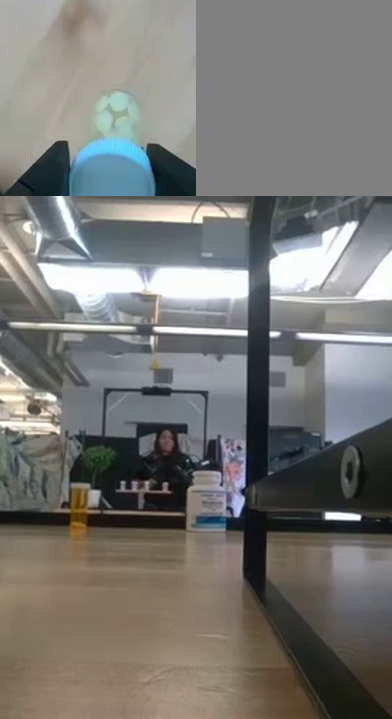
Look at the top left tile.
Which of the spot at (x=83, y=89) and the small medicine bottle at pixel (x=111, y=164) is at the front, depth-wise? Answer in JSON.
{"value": "small medicine bottle at pixel (x=111, y=164)"}
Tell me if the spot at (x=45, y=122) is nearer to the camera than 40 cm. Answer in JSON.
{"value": true}
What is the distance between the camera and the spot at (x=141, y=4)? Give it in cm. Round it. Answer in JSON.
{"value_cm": 32}
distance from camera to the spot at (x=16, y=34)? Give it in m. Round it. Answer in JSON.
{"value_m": 0.31}
